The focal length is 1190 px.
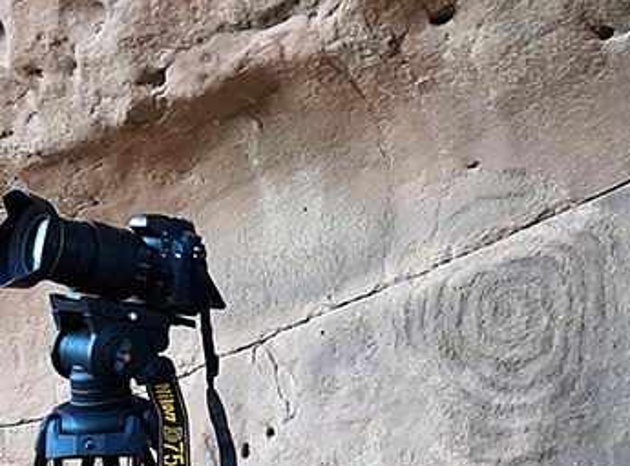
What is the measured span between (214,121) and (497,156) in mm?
377

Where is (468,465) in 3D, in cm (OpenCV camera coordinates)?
(16, 24, 123)

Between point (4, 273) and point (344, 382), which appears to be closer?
point (4, 273)

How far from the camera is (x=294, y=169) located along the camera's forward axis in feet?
4.73

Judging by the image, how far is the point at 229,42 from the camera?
1.40 m

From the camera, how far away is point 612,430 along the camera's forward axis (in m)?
1.15

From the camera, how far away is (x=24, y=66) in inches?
60.9

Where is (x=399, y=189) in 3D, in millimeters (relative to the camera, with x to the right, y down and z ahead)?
(96, -50, 1360)

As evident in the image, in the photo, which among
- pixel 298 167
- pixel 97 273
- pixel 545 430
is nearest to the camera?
pixel 97 273

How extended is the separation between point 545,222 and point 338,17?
0.32m

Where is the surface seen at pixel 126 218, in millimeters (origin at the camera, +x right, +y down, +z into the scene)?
(-248, -19, 1574)

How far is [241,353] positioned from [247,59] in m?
0.35

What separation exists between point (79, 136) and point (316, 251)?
36 cm

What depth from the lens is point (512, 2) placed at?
49.2 inches

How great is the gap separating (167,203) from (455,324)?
464mm

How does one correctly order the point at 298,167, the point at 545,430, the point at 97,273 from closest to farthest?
the point at 97,273 < the point at 545,430 < the point at 298,167

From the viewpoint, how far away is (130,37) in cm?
146

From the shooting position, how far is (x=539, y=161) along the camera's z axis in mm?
1257

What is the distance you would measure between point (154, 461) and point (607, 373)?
45 centimetres

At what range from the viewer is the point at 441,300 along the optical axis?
1.29 metres

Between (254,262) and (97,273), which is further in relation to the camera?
(254,262)

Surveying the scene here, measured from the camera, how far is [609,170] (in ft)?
3.99

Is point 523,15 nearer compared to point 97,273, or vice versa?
point 97,273
